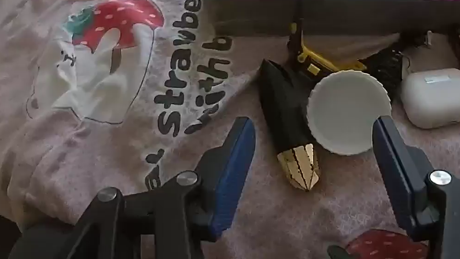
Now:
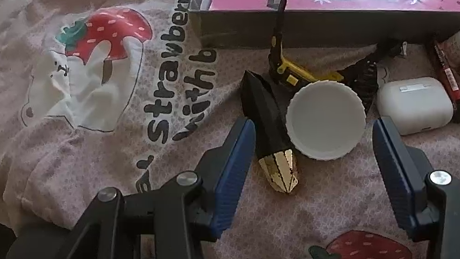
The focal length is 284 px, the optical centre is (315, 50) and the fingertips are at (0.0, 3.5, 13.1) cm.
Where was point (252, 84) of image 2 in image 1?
[270, 74]
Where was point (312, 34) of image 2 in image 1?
[333, 21]
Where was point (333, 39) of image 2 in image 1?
[355, 26]
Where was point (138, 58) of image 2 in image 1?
[148, 47]
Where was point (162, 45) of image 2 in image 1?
[174, 33]
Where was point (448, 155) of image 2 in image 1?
out of view
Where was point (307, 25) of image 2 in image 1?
[326, 12]
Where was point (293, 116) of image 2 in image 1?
[315, 108]
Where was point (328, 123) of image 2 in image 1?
[352, 116]
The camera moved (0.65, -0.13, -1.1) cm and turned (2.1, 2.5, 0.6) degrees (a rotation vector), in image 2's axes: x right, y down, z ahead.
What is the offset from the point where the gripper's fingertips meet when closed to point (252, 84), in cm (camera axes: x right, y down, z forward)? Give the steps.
Match in image 1: (270, 74)
Lens distortion: small
Without the rotation = (270, 74) rotated by (-2.1, -2.5, -0.6) degrees = (257, 85)
Shift in x = 257 - 252 = 5 px, too small to triangulate
Estimated depth: about 18.7 cm
Right of the camera: about -4.3 cm
Down from the camera: about 2.3 cm
Offset = (right, down, depth) - fingertips = (-4.3, 2.3, 18.7) - (0.0, 3.5, 13.1) = (-4.3, -1.2, 5.6) cm
Would the fingertips close on that exact spot? no
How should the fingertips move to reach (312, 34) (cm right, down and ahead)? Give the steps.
Match in image 1: (333, 21)
Lens distortion: small
Without the rotation = (333, 21) rotated by (-2.1, -2.5, -0.6) degrees = (320, 31)
Shift in x = 320 - 312 = 8 px, too small to triangulate
Estimated depth: about 22.4 cm
Right of the camera = (x - centre x) * depth / focal length = (312 - 315) * 22.4 / 284 = -0.2 cm
Down from the camera = (y - centre y) * depth / focal length = (34 - 50) * 22.4 / 284 = -1.3 cm
Offset = (right, down, depth) - fingertips = (-0.2, -1.3, 22.4) - (0.0, 3.5, 13.1) = (-0.2, -4.8, 9.3) cm
Would the fingertips close on that exact spot? no
